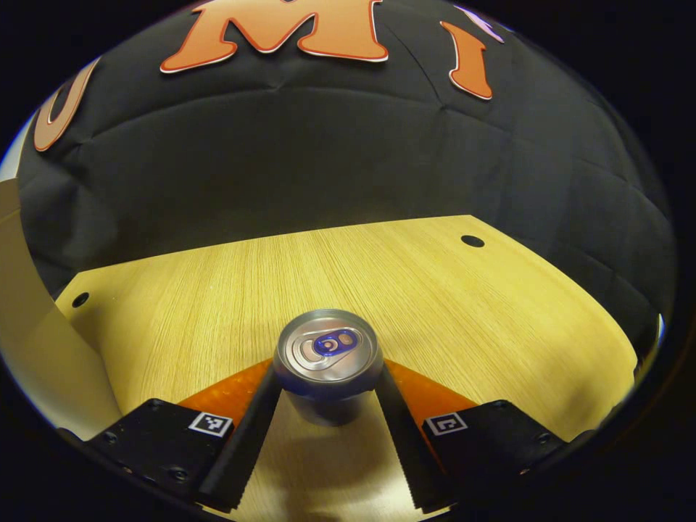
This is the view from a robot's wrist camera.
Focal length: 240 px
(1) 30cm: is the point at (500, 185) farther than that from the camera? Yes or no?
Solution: yes
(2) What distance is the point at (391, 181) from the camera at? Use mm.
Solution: 470mm
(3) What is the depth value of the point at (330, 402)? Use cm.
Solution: 10.0cm
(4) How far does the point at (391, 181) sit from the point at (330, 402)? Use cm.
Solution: 47.5cm
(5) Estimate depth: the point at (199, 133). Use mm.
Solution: 269mm
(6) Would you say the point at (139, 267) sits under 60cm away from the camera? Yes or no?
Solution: yes
